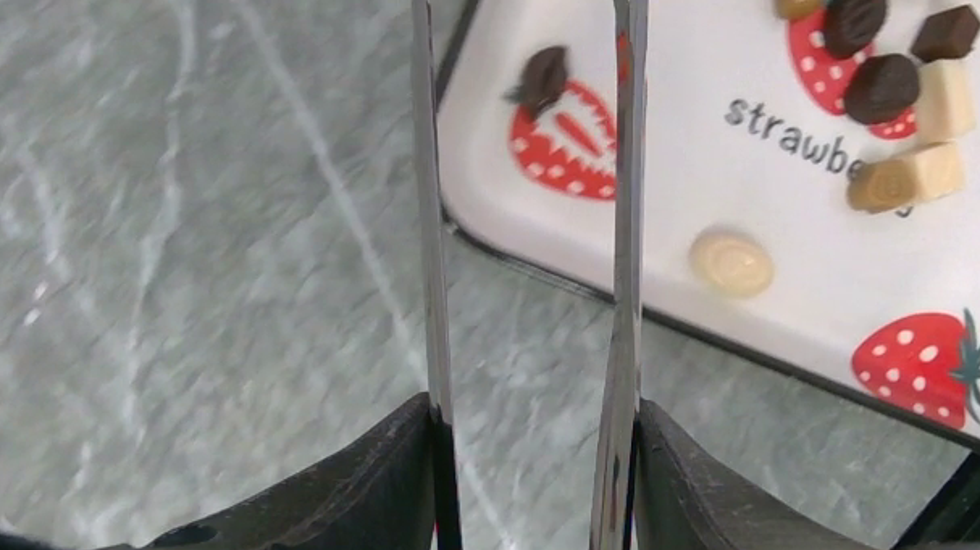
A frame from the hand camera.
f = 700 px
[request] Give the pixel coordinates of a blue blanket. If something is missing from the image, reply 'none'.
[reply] none
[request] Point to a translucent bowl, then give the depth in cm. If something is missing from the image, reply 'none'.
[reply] none
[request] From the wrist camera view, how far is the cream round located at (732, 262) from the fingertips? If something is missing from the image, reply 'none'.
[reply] Approximately 18.3 cm.
